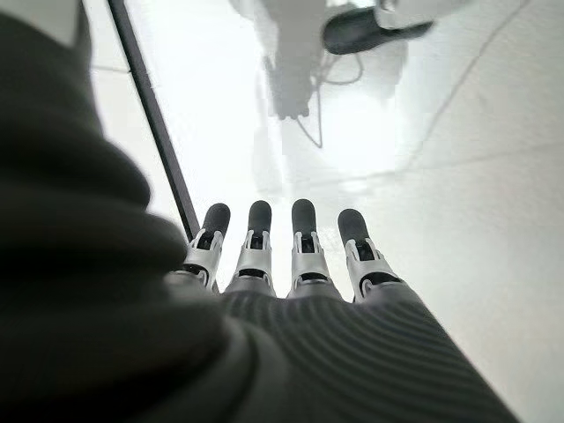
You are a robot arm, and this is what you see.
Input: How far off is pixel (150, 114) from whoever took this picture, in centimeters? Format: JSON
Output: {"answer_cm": 56.0}
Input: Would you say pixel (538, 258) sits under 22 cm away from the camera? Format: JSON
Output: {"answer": false}
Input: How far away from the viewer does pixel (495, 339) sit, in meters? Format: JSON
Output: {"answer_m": 0.579}
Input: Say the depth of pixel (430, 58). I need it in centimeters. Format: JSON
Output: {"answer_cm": 44.1}
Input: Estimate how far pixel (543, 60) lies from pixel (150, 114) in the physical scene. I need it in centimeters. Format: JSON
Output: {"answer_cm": 70.3}
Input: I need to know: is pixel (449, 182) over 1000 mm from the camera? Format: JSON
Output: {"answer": false}
